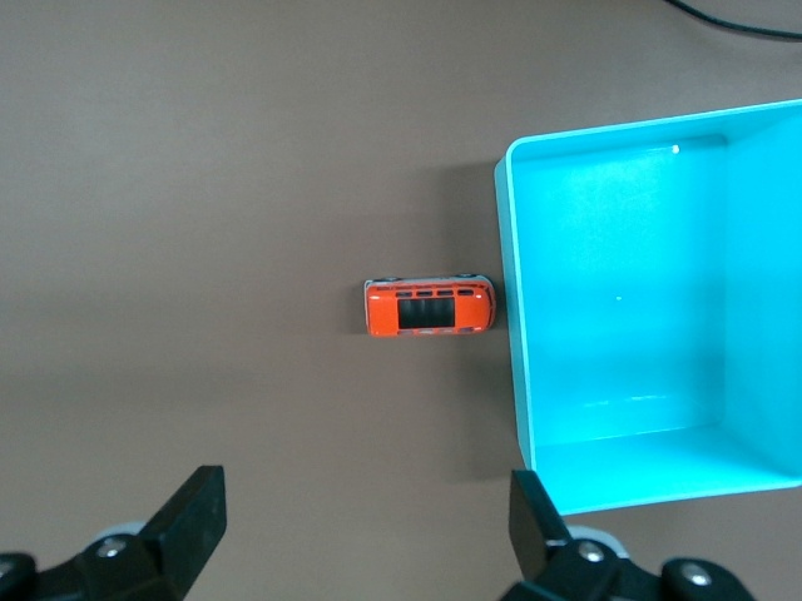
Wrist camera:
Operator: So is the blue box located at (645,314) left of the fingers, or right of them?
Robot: right
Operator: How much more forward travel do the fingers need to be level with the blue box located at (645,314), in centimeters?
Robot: about 32.6 centimeters
